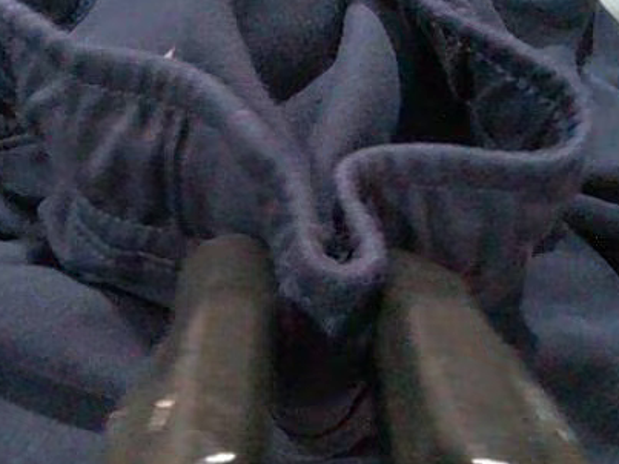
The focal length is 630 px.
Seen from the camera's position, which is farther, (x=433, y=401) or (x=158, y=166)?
(x=158, y=166)

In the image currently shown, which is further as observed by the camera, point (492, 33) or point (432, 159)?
point (492, 33)

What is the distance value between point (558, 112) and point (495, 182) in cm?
2.7

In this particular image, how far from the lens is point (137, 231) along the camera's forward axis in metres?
0.111

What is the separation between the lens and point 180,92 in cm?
9.9

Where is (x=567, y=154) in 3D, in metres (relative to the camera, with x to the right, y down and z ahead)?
(0.040, -0.012, 0.099)

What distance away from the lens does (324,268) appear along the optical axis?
0.254 ft

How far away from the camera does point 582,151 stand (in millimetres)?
100

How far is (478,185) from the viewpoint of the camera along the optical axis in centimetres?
9.3

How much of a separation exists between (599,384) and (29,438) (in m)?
0.108

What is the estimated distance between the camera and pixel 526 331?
4.86 inches

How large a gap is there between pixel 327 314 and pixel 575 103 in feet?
0.199

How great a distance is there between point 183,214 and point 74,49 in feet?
0.110

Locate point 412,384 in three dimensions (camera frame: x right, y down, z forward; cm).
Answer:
(1.1, 1.6, 6.6)

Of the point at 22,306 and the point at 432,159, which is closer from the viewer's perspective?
the point at 432,159

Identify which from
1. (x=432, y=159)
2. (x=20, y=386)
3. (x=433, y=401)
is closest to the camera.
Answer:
(x=433, y=401)

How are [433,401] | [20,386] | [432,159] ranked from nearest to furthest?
[433,401]
[432,159]
[20,386]

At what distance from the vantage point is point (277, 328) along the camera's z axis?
0.256ft

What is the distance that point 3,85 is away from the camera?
0.134m

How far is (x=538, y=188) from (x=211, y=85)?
5.3 centimetres

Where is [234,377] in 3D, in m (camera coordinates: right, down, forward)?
(-0.008, 0.015, 0.062)

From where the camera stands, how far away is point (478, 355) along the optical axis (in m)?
0.067

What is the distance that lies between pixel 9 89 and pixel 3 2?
2.5cm
